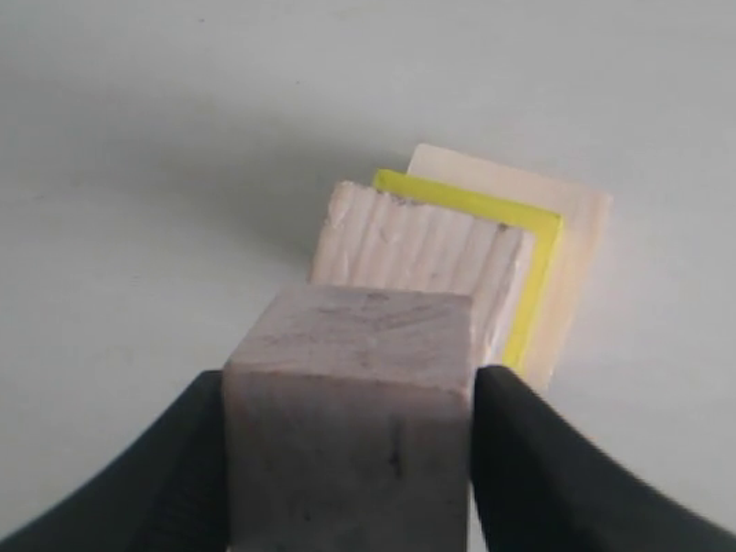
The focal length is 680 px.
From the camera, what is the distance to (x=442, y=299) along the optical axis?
12.9 cm

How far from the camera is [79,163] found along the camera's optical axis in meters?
0.422

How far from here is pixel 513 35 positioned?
34.1cm

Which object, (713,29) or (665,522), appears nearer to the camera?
(665,522)

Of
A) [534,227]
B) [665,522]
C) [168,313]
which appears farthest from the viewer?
[168,313]

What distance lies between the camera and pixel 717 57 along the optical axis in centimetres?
31.5

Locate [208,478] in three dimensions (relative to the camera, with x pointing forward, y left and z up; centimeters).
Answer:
(10.0, 2.3, -2.9)

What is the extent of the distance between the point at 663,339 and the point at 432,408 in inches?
10.28

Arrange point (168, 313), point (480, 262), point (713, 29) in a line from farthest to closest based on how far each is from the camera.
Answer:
point (168, 313), point (713, 29), point (480, 262)

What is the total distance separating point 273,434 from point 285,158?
0.959 ft

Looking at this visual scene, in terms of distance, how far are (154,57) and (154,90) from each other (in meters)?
0.020

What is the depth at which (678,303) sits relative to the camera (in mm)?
323

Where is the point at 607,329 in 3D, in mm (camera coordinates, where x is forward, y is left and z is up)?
(332, -114, -25)

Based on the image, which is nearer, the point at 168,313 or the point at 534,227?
the point at 534,227

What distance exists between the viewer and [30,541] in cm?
7.1

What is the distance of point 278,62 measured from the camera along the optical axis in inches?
14.97

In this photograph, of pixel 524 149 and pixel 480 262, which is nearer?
pixel 480 262

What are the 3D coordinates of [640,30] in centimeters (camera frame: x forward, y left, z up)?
(32.4, -13.0, 11.7)

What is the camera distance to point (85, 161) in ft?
1.379

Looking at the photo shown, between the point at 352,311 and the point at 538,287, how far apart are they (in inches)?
3.85

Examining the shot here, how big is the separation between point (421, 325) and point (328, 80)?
11.08 inches

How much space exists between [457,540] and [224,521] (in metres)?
0.036

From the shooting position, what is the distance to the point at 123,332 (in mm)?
413
